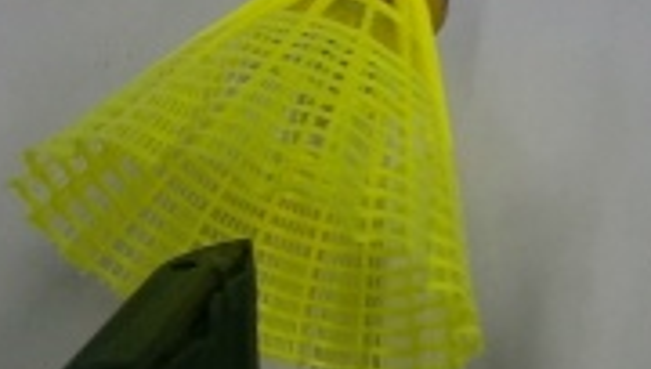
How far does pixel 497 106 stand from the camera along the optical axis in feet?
0.489

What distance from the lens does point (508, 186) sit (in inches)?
5.71

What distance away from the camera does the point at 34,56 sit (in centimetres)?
15.2

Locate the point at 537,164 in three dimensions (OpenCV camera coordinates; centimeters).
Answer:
(4.0, -0.4, 14.6)

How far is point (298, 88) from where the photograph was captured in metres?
0.110

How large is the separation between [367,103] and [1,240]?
7.2cm

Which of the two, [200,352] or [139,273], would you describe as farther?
[139,273]

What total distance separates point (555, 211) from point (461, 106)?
27 millimetres

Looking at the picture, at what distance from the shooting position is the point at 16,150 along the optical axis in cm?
14.8

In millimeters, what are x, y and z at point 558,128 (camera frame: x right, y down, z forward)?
(45, -11, 148)

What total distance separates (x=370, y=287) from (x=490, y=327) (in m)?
0.024

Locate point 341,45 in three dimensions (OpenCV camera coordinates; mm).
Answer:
(3, -19, 114)

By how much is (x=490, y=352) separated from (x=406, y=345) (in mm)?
17

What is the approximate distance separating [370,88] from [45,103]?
2.63 inches

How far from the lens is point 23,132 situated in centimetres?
14.9

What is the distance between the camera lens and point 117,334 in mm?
78

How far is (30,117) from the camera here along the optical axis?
14.9 centimetres

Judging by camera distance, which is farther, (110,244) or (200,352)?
(110,244)

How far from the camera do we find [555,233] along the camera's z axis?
0.469 ft

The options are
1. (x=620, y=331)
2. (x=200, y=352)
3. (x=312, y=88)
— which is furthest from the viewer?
(x=620, y=331)

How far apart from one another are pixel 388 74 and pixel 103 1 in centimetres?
6.5

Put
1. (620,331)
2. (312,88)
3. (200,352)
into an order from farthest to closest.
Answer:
(620,331) → (312,88) → (200,352)
